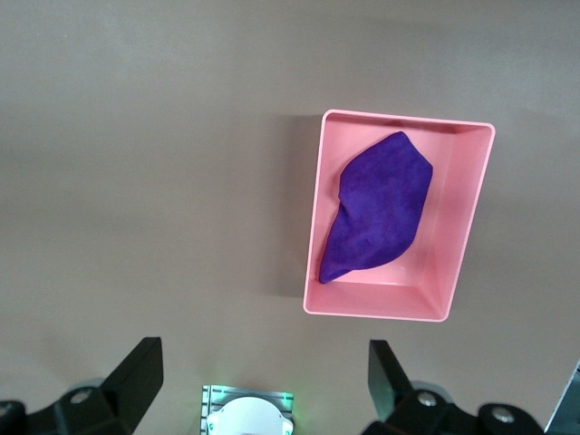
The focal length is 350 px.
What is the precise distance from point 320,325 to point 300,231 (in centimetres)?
20.3

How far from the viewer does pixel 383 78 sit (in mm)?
551

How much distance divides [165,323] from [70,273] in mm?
202

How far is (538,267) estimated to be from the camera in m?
0.652

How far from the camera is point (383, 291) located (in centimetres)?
64.7

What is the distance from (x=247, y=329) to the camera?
0.699m

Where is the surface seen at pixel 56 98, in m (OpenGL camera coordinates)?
(-0.381, 0.195, -0.561)

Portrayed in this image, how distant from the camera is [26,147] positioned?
585 millimetres

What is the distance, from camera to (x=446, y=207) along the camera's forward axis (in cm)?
59.6

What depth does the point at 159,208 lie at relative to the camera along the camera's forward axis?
2.028ft

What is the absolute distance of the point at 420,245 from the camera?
0.640 meters

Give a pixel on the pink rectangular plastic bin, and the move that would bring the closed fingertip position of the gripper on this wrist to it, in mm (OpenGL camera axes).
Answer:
(446, 227), offset (272, 46, -428)

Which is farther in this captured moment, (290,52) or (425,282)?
(425,282)

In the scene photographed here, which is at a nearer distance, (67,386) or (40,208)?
(40,208)

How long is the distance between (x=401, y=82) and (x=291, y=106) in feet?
0.583

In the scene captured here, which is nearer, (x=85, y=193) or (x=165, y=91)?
(x=165, y=91)

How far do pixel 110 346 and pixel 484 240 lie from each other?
0.761 meters

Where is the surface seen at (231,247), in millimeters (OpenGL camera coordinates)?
(-111, -53, -642)
